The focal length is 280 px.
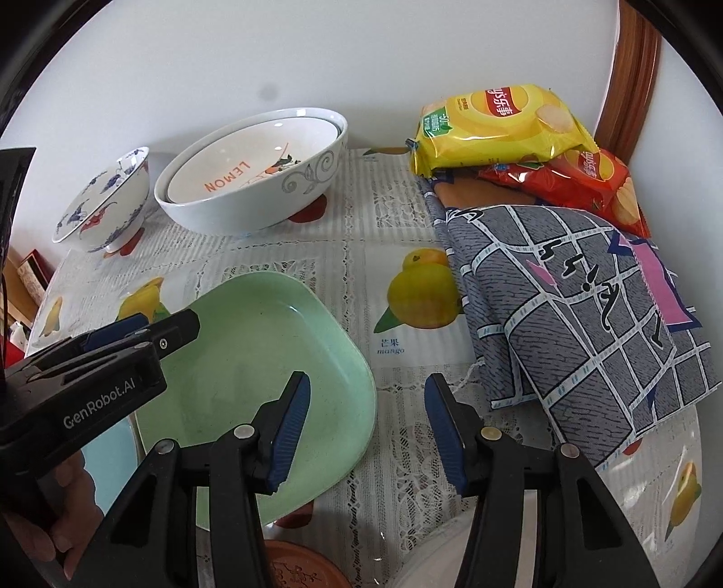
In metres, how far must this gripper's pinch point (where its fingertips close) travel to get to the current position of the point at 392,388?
0.037

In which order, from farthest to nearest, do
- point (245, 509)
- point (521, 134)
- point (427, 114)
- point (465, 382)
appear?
point (427, 114)
point (521, 134)
point (465, 382)
point (245, 509)

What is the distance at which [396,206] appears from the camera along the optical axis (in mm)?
250

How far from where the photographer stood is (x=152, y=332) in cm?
10.5

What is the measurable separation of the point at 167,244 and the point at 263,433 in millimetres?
278

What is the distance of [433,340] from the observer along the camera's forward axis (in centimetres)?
17.8

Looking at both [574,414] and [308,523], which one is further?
[308,523]

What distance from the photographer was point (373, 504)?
125 mm

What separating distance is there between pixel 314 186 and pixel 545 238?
0.179 meters

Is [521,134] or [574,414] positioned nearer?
[574,414]

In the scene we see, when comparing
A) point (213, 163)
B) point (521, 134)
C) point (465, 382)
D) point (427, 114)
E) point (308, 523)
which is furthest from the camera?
point (213, 163)

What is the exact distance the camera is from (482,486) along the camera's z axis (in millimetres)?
60

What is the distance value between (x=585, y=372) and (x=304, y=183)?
0.696ft

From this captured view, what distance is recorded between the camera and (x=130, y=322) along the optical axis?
0.133 metres

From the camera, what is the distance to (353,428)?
14.2 centimetres

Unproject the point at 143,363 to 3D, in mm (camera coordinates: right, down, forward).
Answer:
(-81, 20, 75)

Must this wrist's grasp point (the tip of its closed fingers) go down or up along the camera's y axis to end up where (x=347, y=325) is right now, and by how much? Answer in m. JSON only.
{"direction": "up", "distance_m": 0.025}

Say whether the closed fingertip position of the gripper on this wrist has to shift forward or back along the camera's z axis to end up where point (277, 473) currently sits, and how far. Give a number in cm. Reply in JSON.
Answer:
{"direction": "back", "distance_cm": 6.3}

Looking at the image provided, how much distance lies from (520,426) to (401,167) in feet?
0.934

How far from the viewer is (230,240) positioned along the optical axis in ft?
0.780

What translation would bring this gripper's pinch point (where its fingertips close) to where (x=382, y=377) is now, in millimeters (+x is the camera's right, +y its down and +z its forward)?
(8, 5, 36)

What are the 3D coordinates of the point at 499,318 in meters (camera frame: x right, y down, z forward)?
(0.071, 0.005, 0.139)

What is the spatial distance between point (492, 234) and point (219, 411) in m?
0.207

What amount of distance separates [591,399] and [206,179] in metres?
0.377

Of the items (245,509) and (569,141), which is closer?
(245,509)

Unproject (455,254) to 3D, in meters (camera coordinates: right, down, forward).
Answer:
(0.061, -0.037, 0.182)

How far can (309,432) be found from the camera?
0.485ft
